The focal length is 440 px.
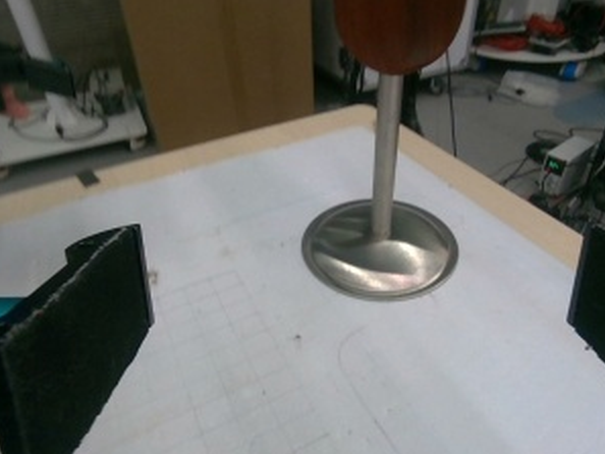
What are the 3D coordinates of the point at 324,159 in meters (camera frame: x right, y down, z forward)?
(0.029, -0.086, 0.568)

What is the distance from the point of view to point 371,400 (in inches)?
11.83

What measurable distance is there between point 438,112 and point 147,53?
1390 millimetres

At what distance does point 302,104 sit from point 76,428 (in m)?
2.053

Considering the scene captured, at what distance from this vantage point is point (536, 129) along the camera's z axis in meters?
2.034

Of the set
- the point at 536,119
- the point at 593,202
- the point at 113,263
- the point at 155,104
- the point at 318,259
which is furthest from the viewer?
the point at 536,119

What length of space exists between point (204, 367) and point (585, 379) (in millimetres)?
271

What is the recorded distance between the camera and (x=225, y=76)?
1.837m

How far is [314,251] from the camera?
0.419 meters

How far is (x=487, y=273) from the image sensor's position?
391 millimetres

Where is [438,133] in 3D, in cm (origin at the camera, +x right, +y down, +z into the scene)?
(63.7, -43.8, 204.9)

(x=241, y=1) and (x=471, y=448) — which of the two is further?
(x=241, y=1)

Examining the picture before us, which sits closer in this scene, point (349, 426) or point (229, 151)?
point (349, 426)

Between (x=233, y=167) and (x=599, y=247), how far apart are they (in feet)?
1.675

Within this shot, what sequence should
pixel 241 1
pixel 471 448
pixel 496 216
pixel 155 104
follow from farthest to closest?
pixel 155 104
pixel 241 1
pixel 496 216
pixel 471 448

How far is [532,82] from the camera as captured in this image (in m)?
2.411

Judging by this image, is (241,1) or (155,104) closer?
(241,1)

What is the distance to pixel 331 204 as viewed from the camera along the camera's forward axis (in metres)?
0.487

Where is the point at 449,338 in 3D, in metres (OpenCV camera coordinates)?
(0.112, 0.086, 0.337)

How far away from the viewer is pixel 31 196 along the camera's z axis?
0.565 meters

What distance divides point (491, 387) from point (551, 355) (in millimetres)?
57

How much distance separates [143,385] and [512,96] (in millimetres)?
2507

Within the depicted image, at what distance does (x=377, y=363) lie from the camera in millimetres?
324
